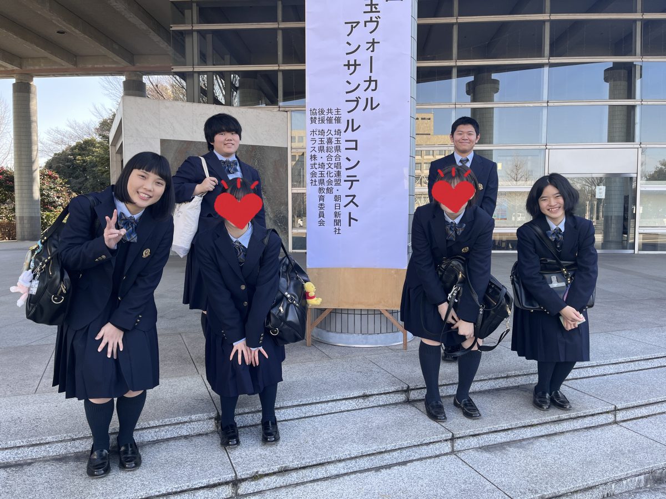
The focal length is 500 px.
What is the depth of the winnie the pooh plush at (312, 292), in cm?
256.9
